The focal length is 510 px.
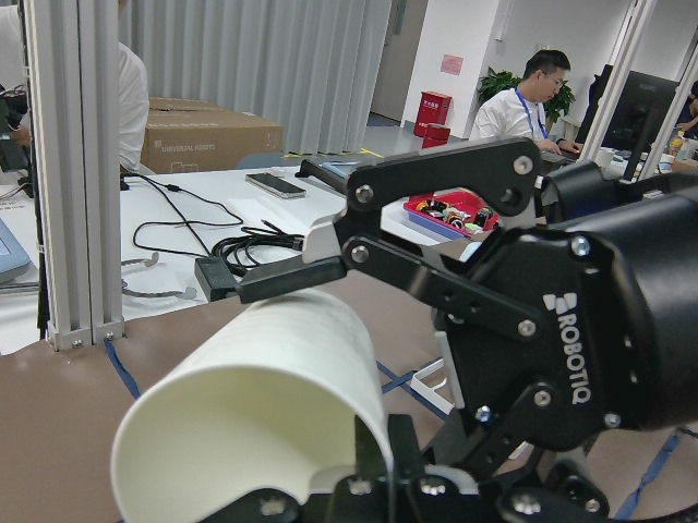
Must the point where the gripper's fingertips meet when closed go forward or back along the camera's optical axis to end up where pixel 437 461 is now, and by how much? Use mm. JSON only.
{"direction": "forward", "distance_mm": 29}

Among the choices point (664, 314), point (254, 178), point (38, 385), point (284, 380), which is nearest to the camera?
point (664, 314)

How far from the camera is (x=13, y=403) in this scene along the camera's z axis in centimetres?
43.9

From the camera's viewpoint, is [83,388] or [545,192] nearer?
[545,192]

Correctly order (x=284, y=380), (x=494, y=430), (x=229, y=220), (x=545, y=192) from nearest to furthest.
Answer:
(x=494, y=430)
(x=284, y=380)
(x=545, y=192)
(x=229, y=220)

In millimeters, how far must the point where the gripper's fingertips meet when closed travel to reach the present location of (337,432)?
33

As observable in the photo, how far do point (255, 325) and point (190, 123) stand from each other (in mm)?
3007

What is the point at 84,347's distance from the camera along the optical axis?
509 millimetres

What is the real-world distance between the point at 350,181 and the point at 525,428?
10.0 cm

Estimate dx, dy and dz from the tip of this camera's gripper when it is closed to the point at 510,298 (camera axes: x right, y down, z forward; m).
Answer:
(0.038, -0.046, 0.001)

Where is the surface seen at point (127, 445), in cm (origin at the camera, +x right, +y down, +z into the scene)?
(-6.6, 5.3, 14.8)

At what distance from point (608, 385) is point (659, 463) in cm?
46.7

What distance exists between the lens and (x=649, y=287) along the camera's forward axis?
0.141m

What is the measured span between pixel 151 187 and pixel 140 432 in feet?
3.660

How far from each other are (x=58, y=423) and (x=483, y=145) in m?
0.435

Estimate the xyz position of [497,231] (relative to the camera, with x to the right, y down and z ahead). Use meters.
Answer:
(0.048, -0.011, 0.167)

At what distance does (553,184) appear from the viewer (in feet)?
0.774

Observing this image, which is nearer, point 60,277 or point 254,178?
point 60,277

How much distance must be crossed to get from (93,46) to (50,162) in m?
0.101

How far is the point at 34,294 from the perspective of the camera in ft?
2.276

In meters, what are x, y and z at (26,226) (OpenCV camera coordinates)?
(-0.574, -0.066, 0.892)

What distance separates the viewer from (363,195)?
0.517 ft

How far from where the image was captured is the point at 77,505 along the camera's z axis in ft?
1.206

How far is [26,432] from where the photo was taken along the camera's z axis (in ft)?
1.363

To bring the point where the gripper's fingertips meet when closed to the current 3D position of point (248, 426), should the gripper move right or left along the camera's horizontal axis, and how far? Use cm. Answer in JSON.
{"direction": "left", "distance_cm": 5.1}

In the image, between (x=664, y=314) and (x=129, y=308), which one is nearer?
(x=664, y=314)

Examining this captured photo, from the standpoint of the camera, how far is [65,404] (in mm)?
449
